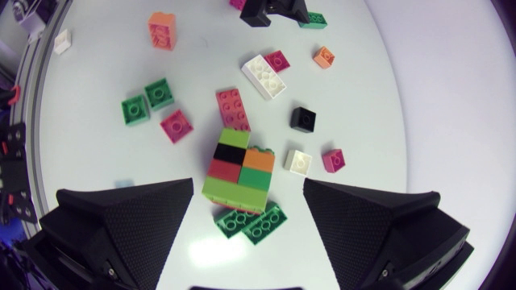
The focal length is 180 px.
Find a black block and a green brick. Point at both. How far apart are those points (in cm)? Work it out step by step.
Black block: at (230, 154), depth ≈ 19.0 cm
Green brick: at (135, 111), depth ≈ 19.9 cm
Difference in the image plane ≈ 13.6 cm
Depth difference = 19.9 - 19.0 = 0.9 cm
Total distance = √(difference in the image plane² + depth difference²) = √(13.6² + 0.9²) = 13.6 cm
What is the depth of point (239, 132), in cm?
20.3
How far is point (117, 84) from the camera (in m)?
0.20
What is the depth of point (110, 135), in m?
0.20
